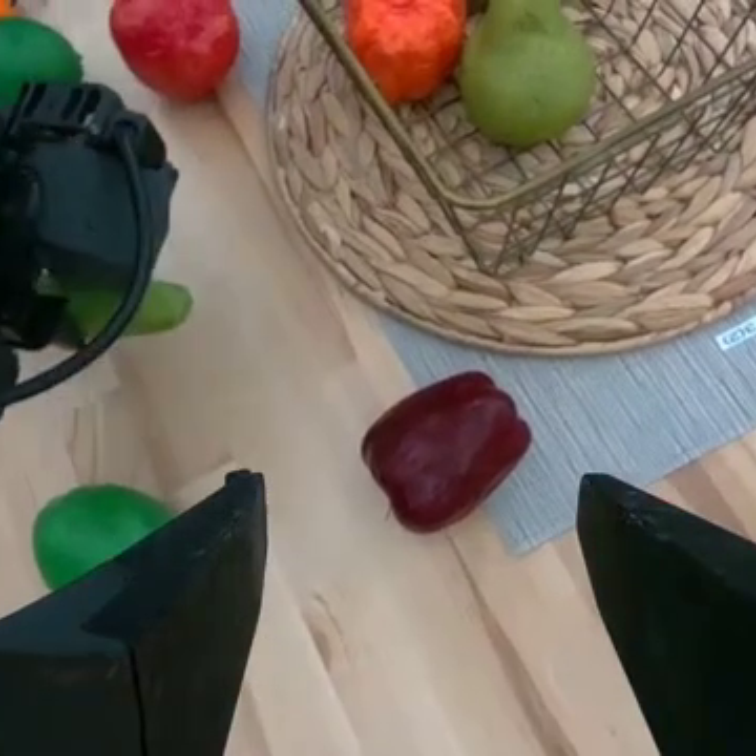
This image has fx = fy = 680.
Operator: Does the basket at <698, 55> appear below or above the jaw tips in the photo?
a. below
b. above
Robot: b
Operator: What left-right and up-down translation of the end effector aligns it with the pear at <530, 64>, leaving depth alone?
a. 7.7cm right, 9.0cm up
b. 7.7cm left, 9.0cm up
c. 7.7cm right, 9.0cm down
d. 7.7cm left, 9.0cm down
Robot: a
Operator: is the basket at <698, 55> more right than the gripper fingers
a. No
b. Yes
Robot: b
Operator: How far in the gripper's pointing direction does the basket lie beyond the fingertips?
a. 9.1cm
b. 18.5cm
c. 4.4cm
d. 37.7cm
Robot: d
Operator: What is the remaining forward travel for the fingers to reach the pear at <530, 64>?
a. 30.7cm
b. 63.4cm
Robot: a
